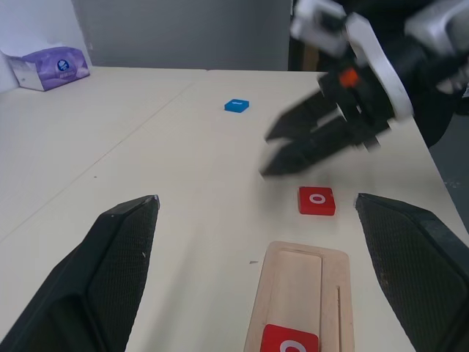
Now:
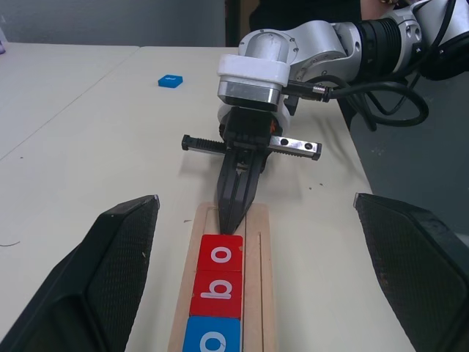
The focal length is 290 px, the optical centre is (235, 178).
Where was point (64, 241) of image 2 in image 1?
hidden
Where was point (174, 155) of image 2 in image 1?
[241, 176]
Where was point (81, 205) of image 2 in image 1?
hidden
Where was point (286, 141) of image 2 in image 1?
moved
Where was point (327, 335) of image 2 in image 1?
out of view
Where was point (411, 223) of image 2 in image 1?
on the gripper
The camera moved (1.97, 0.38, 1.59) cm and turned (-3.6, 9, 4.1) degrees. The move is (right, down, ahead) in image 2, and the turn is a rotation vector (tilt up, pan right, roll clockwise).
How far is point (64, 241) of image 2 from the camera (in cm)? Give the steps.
Match in image 1: hidden, so can't triangulate
Depth by eye ≈ 22.3 cm
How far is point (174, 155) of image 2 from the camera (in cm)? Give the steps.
Match in image 1: (241, 176)
Lens distortion: small
With the camera's turn undone = (241, 176) rotated by (3.6, -9, -4.1) degrees = (194, 159)
Disparity in x = 194 − 174 = 20 px
Pixels from centre = 194 − 235 = -41 px
Depth = (focal length × move right − pixels from centre × move ahead) ÷ disparity = (290 × 1.97 − (-41) × 1.59) ÷ 20 = (571.3 − (-65.19)) ÷ 20 = 636.49 ÷ 20 = 31.8 cm
